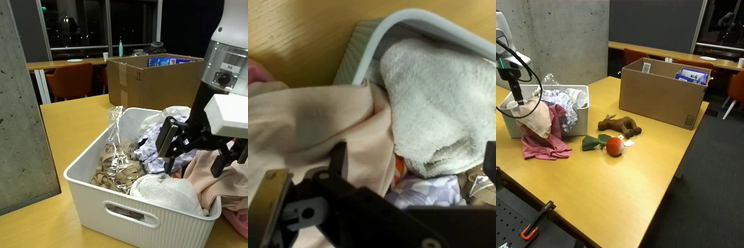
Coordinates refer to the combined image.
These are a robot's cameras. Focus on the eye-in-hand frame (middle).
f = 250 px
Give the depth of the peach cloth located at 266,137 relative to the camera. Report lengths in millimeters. Approximately 162 mm
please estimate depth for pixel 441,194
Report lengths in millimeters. Approximately 233 mm
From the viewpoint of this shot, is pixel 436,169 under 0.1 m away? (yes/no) No
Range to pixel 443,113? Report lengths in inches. Approximately 7.5 in
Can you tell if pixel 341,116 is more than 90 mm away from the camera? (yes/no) Yes
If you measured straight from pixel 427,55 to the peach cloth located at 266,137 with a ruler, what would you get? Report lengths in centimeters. Approximately 12.5 cm
